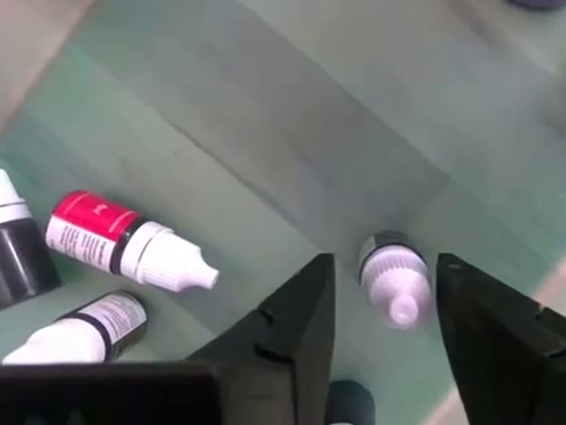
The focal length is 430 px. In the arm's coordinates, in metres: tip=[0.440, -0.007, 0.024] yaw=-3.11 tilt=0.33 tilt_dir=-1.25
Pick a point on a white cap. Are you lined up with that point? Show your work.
White cap: pixel (396, 282)
Spot straight below the gripper: (388, 270)
Gap right in the picture ≈ 0.002 m
Gap up in the picture ≈ 0.000 m
Picture right, in the arm's axes = (cos(yaw), sin(yaw)) = (cos(-3.11), sin(-3.11)) = (-1.000, -0.032)
Picture up, in the arm's axes = (-sin(yaw), cos(yaw)) = (0.032, -1.000)
Move = gap right · picture right + gap up · picture up = 0.002 · (-1.000, -0.032) + 0.000 · (0.032, -1.000) = (-0.002, 0.000) m
Goal = tip + move = (0.440, -0.007) + (-0.002, 0.000) = (0.438, -0.007) m
Length of the move = √((-0.002)² + 0.000²) = 0.002 m
Lined up (within 0.02 m)? 0.002 < 0.02, so yes
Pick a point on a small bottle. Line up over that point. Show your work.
Small bottle: pixel (98, 233)
Spot straight below the gripper: (388, 270)
Gap right in the picture ≈ -0.081 m
Gap up in the picture ≈ 0.009 m
Picture right, in the arm's axes = (cos(yaw), sin(yaw)) = (cos(-3.11), sin(-3.11)) = (-1.000, -0.032)
Picture up, in the arm's axes = (-sin(yaw), cos(yaw)) = (0.032, -1.000)
Move = gap right · picture right + gap up · picture up = -0.081 · (-1.000, -0.032) + 0.009 · (0.032, -1.000) = (0.081, -0.006) m
Goal = tip + move = (0.440, -0.007) + (0.081, -0.006) = (0.521, -0.013) m
Length of the move = √(0.081² + (-0.006)²) = 0.081 m
Already lined up (within 0.02 m)? 0.081 ≥ 0.02, so no
